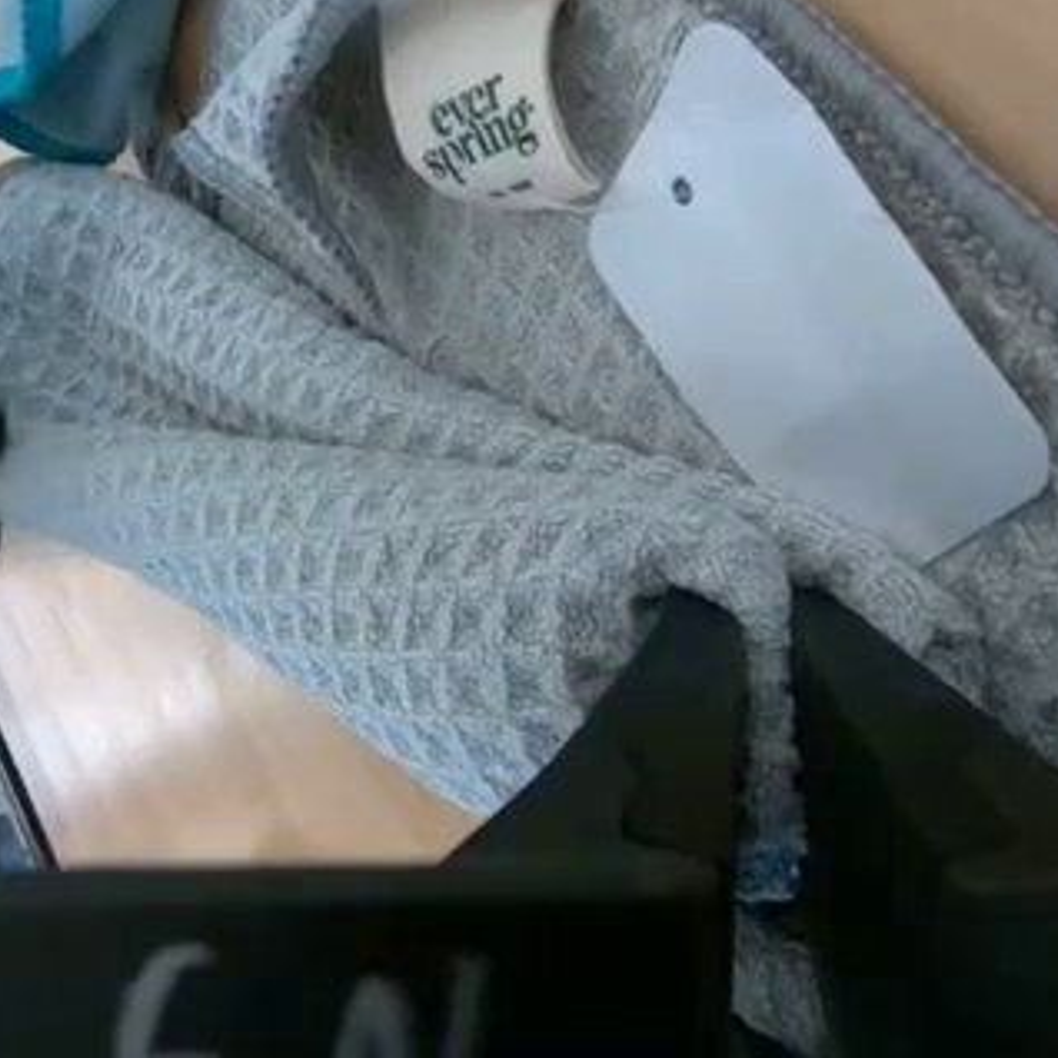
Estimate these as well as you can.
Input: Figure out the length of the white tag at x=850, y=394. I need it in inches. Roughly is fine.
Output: 2 in
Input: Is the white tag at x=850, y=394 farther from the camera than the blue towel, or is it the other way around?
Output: The blue towel
